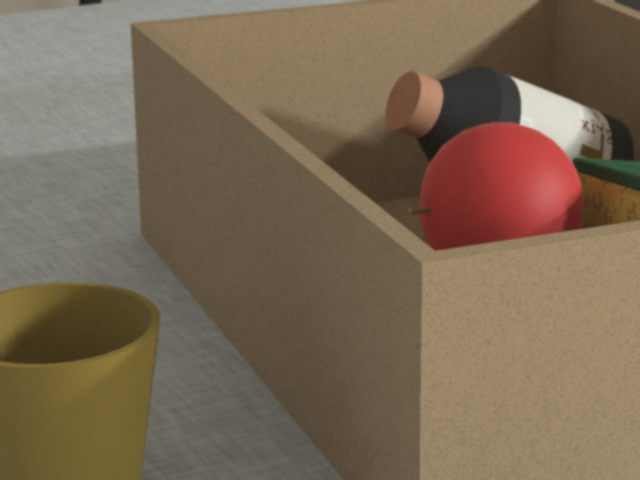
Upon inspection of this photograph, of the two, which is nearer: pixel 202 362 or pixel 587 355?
pixel 587 355

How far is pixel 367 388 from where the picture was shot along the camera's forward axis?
64.6 cm

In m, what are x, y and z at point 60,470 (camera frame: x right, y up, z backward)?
(-0.095, -0.084, -0.626)

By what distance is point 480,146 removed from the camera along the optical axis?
0.709 m

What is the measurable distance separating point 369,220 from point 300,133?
1.130 ft

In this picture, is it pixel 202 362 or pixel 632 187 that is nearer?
pixel 632 187

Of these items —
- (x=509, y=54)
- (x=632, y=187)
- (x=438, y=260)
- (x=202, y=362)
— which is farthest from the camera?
(x=509, y=54)

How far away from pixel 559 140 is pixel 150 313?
0.276m

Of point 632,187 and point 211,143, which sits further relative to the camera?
point 211,143

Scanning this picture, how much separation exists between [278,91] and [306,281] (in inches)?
10.61

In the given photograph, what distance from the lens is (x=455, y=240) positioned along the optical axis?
0.709 meters

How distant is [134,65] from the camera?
916 mm

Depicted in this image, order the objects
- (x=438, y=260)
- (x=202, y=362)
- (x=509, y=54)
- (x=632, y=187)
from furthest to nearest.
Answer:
1. (x=509, y=54)
2. (x=202, y=362)
3. (x=632, y=187)
4. (x=438, y=260)

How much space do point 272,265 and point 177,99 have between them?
14.4 cm

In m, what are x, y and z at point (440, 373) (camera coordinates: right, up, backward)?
(0.042, -0.046, -0.596)

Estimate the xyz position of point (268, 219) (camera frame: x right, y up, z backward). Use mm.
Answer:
(-22, 9, -732)

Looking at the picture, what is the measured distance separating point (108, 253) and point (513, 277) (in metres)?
0.379

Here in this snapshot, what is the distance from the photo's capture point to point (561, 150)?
28.40 inches

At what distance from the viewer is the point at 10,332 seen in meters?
0.672

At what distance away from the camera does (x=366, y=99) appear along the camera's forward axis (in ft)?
3.173

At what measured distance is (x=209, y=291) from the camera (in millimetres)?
836

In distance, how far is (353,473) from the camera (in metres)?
0.674

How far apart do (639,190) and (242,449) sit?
195 mm
